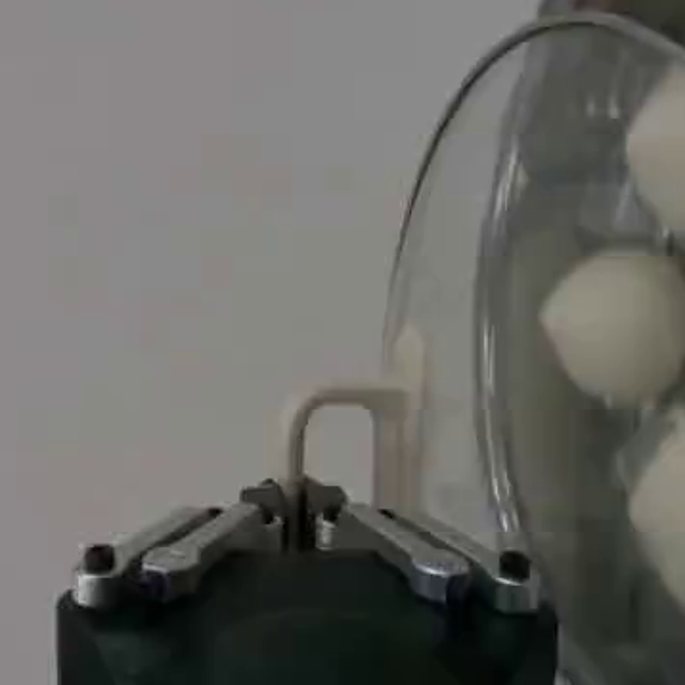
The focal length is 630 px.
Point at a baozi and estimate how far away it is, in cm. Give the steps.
Position in the image: (622, 322)
Opposite edges: (591, 257), (660, 396)
Span in the image = sqrt((660 - 591)**2 + (396 - 257)**2) = 155 px
Physical span ~ 7.3 cm
Depth = focal length * physical span / span in the image = 630 * 7.3 / 155 = 29.7 cm
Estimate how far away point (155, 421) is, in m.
0.56
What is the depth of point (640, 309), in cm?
28.3
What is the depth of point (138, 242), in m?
0.54
